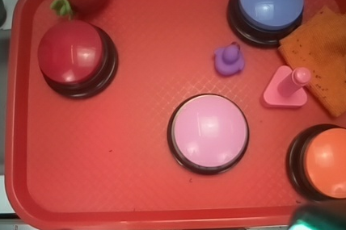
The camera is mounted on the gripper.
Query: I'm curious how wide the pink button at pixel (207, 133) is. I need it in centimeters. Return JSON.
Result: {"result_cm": 8.0}
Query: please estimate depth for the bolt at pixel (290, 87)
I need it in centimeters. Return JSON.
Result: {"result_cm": 26.2}
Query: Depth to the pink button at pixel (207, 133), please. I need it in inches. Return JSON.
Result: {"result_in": 10.4}
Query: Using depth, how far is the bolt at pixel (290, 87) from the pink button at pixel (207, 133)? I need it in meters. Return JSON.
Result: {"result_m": 0.094}
